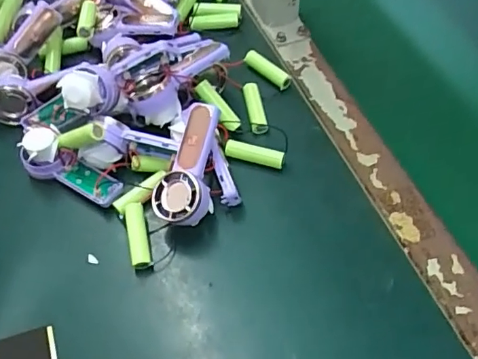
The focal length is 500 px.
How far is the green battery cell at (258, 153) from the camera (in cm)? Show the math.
Edge pixels: (224, 146), (284, 162)
Actual span ≈ 5.3 cm
Span in the image = √((284 − 224)² + (162 − 146)²) = 62 px
Depth = focal length × actual span ÷ span in the image = 500 × 5.3 ÷ 62 = 42.7 cm
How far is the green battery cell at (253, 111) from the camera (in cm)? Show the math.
Edge pixels: (248, 82), (261, 134)
Actual span ≈ 4.8 cm
Span in the image = √((261 − 248)² + (134 − 82)²) = 54 px
Depth = focal length × actual span ÷ span in the image = 500 × 4.8 ÷ 54 = 44.4 cm
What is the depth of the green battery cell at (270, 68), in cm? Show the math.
Edge pixels: (246, 53), (289, 86)
Actual span ≈ 5.2 cm
Span in the image = √((289 − 246)² + (86 − 53)²) = 54 px
Depth = focal length × actual span ÷ span in the image = 500 × 5.2 ÷ 54 = 48.1 cm
